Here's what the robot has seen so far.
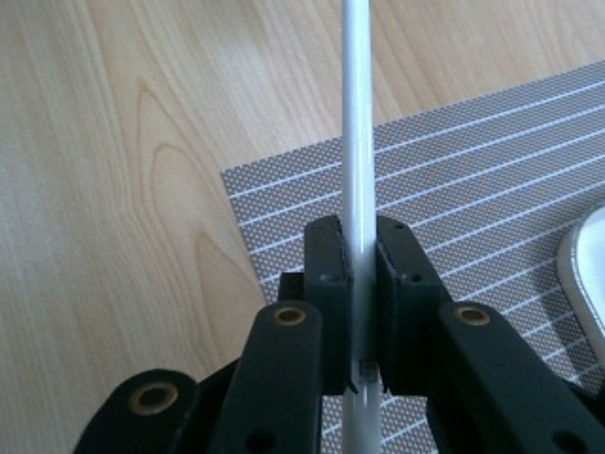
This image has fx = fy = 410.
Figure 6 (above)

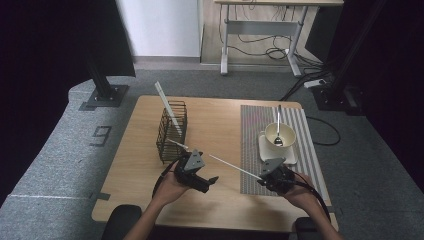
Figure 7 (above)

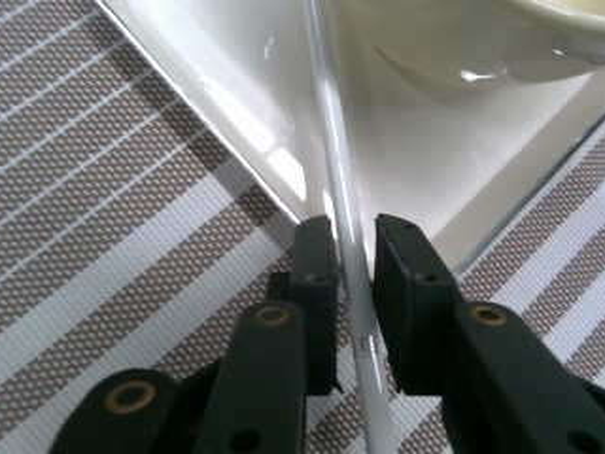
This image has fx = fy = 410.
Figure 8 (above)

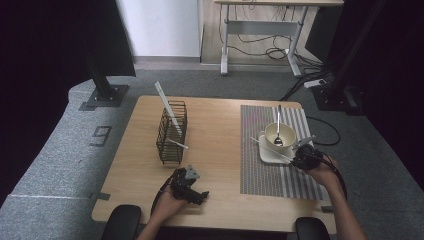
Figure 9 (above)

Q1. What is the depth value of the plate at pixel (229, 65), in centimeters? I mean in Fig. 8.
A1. around 13.2 cm

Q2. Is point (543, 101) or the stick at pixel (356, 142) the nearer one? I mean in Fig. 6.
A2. the stick at pixel (356, 142)

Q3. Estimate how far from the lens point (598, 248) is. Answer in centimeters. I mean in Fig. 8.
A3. around 14.4 cm

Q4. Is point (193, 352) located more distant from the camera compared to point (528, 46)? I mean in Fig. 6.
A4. no

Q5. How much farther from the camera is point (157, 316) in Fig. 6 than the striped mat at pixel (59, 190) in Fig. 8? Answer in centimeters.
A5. 3.9 cm

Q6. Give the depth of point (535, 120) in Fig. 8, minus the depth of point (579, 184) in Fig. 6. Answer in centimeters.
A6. -5.9 cm

